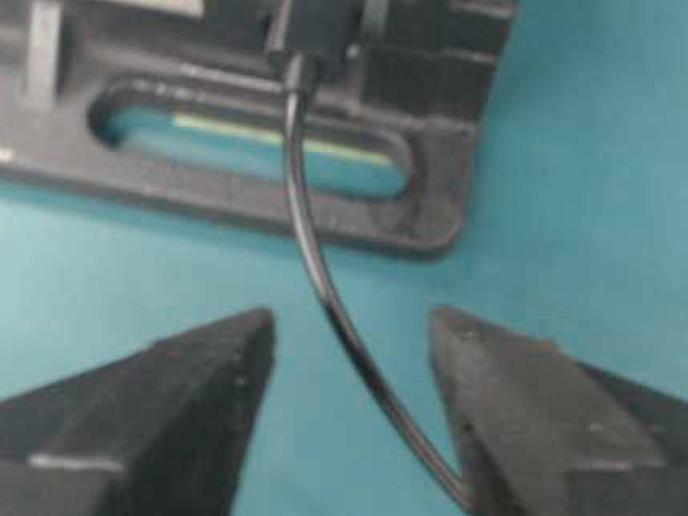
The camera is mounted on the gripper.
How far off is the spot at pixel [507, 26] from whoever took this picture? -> From where the picture was taken, the spot at pixel [507, 26] is about 22 centimeters away.
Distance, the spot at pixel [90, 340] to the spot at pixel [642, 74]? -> A string stretched from the spot at pixel [90, 340] to the spot at pixel [642, 74] would measure 15 centimeters.
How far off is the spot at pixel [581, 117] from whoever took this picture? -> The spot at pixel [581, 117] lies at roughly 26 centimeters from the camera.
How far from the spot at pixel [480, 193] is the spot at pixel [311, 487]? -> The vector from the spot at pixel [311, 487] to the spot at pixel [480, 193] has a length of 8 centimeters.
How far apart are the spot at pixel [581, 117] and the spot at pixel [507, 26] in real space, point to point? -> The segment joining the spot at pixel [581, 117] and the spot at pixel [507, 26] has a length of 5 centimeters.
